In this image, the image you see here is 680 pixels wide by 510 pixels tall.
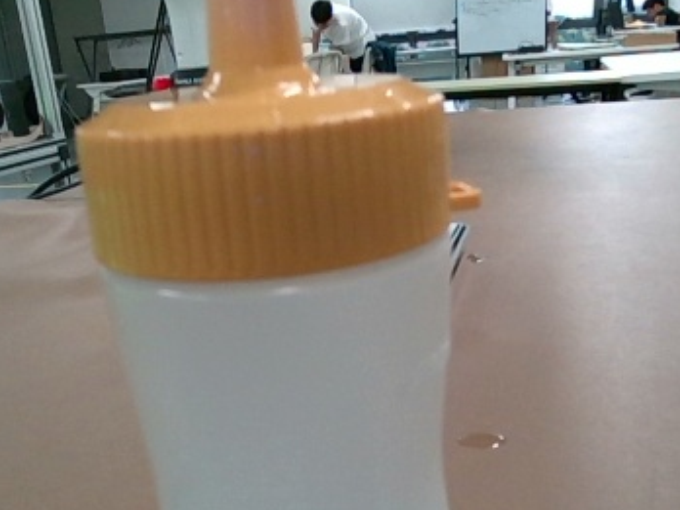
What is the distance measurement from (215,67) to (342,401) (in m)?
0.047

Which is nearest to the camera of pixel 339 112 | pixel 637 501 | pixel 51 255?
pixel 339 112

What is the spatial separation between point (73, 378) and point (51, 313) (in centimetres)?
12.9

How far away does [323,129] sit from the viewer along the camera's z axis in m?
0.086

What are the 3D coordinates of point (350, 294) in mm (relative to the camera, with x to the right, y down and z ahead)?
(1, 5, 92)

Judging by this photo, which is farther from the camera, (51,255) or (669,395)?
(51,255)

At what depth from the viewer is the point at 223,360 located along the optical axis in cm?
9.2

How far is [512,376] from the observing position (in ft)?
1.260

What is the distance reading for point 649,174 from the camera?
86.8 cm

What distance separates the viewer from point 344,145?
8.7 cm

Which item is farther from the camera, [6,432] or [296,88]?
[6,432]

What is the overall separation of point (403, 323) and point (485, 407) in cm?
27.0

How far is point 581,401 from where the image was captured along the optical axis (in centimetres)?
35.2

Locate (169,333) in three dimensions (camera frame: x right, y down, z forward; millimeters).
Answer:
(-21, 10, 94)

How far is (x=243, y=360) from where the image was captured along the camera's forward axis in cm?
9.2

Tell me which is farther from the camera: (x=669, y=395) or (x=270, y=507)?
(x=669, y=395)

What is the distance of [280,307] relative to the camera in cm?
9.0

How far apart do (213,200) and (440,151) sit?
0.102 ft

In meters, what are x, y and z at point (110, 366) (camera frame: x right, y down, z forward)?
(-0.133, 0.065, 0.433)

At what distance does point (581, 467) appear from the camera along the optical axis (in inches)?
11.65

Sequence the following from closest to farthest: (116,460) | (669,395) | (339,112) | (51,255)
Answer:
1. (339,112)
2. (116,460)
3. (669,395)
4. (51,255)

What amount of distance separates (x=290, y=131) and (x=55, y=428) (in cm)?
32.2
